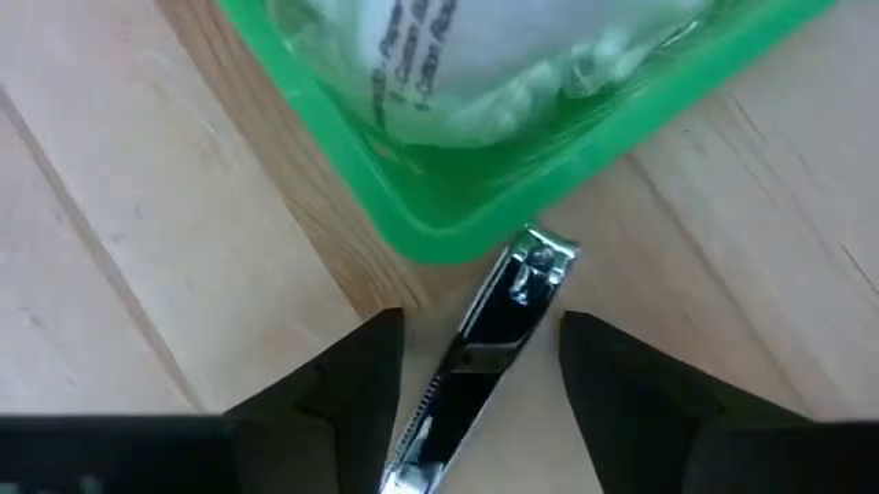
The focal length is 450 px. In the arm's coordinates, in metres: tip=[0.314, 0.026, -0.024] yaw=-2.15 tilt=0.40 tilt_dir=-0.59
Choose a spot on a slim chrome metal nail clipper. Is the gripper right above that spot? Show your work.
Slim chrome metal nail clipper: at (480, 349)
Spot straight below the gripper: (483, 324)
Gap right in the picture: about -0.001 m
Gap up in the picture: about -0.004 m
Picture right, in the arm's axes = (cos(yaw), sin(yaw)) = (cos(-2.15), sin(-2.15)) = (-0.547, -0.837)
Picture up, in the arm's axes = (-sin(yaw), cos(yaw)) = (0.837, -0.547)
Move = gap right * picture right + gap up * picture up = -0.001 * (-0.547, -0.837) + (-0.004) * (0.837, -0.547) = (-0.003, 0.003) m
Target = tip + move = (0.314, 0.026) + (-0.003, 0.003) = (0.311, 0.029) m
Distance to move = sqrt((-0.003)^2 + 0.003^2) = 0.004 m
Lined up (within 0.02 m)? 0.004 < 0.02, so yes
